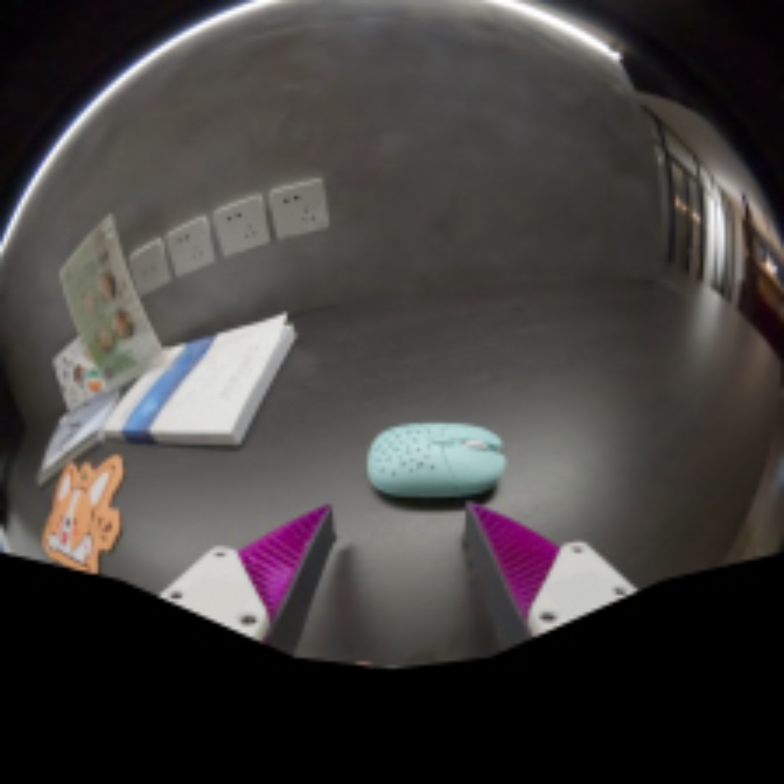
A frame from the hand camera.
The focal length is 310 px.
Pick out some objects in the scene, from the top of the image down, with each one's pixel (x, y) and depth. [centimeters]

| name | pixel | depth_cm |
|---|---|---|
| white wall socket | [299, 208] | 41.0 |
| white wall socket | [243, 225] | 40.3 |
| white wall socket | [190, 246] | 39.5 |
| white book | [201, 390] | 33.1 |
| mint green computer mouse | [411, 460] | 21.1 |

